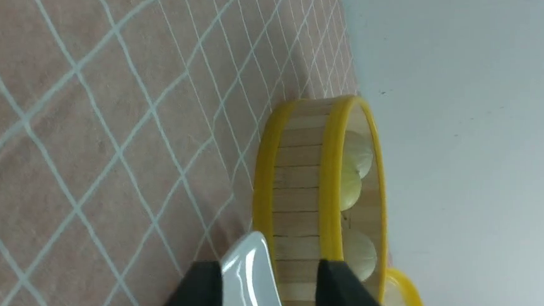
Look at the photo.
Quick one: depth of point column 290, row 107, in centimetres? Roughly 48.5 cm
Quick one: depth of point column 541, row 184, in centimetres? Roughly 89.4 cm
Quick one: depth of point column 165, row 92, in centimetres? Roughly 31.8 cm
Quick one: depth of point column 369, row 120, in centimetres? Roughly 56.6 cm
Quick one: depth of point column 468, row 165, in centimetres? Roughly 90.7 cm
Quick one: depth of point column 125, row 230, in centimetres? Roughly 27.6 cm
